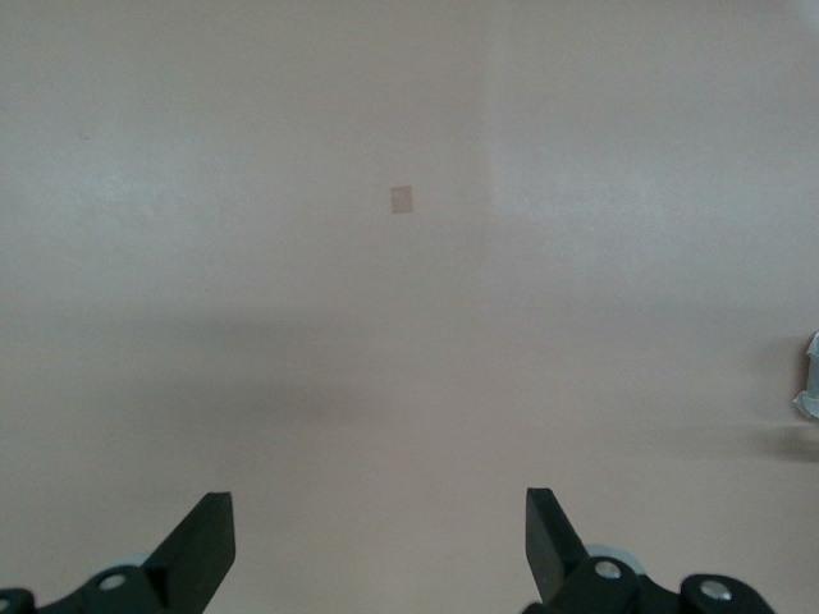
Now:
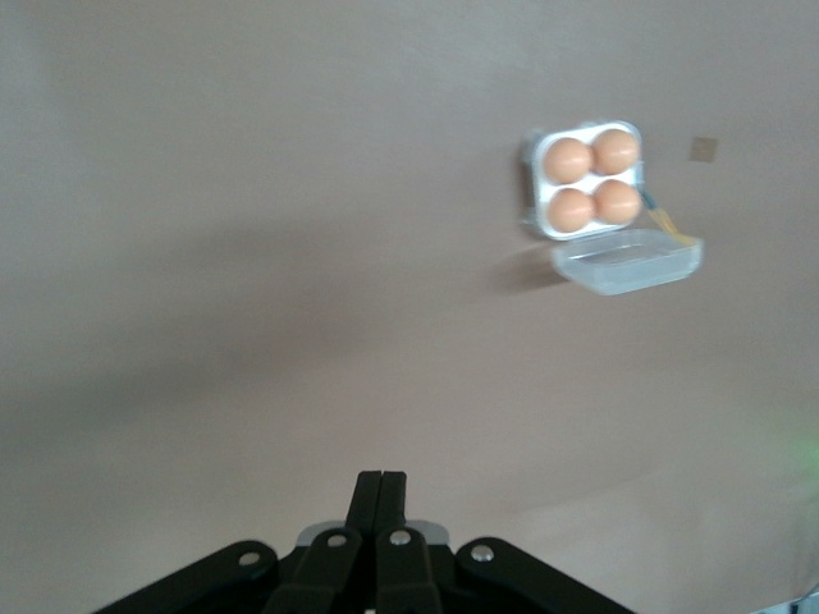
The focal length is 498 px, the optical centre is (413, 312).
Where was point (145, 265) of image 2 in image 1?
[489, 360]
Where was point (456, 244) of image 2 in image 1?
[733, 406]
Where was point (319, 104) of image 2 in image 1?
[657, 274]
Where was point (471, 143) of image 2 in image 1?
[766, 328]
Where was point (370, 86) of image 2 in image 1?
[699, 270]
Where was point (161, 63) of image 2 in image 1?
[557, 225]
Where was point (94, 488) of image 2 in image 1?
[375, 527]
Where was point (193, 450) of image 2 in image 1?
[463, 520]
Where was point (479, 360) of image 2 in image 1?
[727, 512]
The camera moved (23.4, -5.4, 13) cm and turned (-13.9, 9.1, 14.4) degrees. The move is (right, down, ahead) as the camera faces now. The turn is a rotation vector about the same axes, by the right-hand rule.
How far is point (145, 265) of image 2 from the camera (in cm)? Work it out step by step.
Match in image 1: (489, 360)
Lens distortion: small
Without the rotation = (489, 360) rotated by (13.9, -9.1, -14.4) degrees = (404, 229)
Shift in x = 404 - 145 = 259 px
Pixels from centre = 404 - 413 = -9 px
Depth = (focal length * move right - pixels from centre * move ahead) / shift = (498 * 23.4 - (-9) * 13) / 259 = (11653.2 - (-117)) / 259 = 11770.2 / 259 = 45.4 cm
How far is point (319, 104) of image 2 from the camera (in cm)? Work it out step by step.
Match in image 1: (657, 274)
Lens distortion: small
Without the rotation = (657, 274) rotated by (13.9, -9.1, -14.4) degrees = (546, 104)
Shift in x = 546 - 319 = 227 px
Pixels from centre = 546 - 413 = 133 px
Depth = (focal length * move right - pixels from centre * move ahead) / shift = (498 * 23.4 - 133 * 13) / 227 = (11653.2 - 1729) / 227 = 9924.2 / 227 = 43.7 cm
